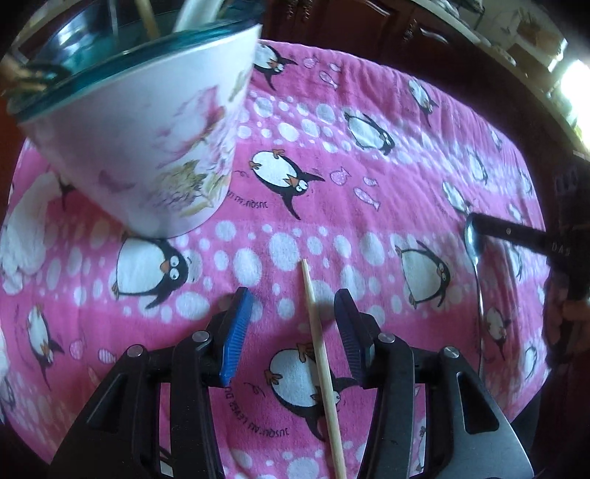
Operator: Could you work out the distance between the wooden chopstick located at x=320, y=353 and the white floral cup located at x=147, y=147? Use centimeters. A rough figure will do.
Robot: Straight-line distance, the wooden chopstick located at x=320, y=353 to the white floral cup located at x=147, y=147: 12 cm.
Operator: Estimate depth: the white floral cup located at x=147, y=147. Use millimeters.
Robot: The white floral cup located at x=147, y=147 sits 58 mm from the camera.
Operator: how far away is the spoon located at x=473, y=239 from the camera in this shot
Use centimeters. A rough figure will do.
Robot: In camera coordinates, the spoon located at x=473, y=239 has a depth of 17 cm.
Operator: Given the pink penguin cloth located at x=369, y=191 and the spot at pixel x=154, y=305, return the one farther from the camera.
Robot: Comparing the pink penguin cloth located at x=369, y=191 with the spot at pixel x=154, y=305, the object at greater depth is the pink penguin cloth located at x=369, y=191.
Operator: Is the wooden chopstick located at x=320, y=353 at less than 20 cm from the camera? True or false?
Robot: True
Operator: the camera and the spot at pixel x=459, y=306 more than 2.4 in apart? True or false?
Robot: True
